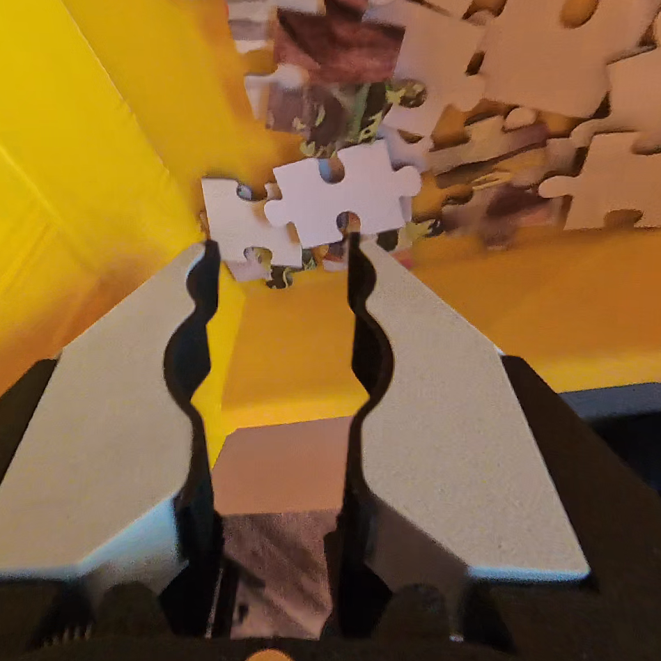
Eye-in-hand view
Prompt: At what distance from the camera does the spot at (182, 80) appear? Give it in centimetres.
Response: Roughly 15.0 centimetres.

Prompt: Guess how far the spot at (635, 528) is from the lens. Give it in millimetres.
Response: Depth: 73 millimetres.

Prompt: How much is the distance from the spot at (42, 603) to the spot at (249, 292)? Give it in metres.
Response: The distance is about 0.162 metres.

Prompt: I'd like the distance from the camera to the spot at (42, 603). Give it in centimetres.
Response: 6.0 centimetres.

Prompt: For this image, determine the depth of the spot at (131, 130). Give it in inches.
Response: Its depth is about 6.2 inches.

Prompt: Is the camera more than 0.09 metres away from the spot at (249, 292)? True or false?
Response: True.

